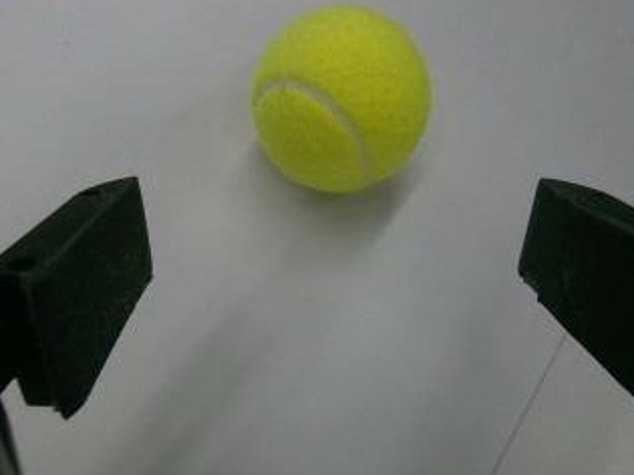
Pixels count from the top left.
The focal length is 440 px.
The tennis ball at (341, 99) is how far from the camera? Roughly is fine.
138 mm.
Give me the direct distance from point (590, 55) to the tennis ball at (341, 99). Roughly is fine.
206 mm.
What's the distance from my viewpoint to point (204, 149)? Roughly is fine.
189 mm.
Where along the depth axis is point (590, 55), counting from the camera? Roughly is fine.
258 mm.
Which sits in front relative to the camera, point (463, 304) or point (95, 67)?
Point (463, 304).
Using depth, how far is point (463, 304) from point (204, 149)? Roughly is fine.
126 mm.
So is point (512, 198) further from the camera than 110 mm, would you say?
Yes.
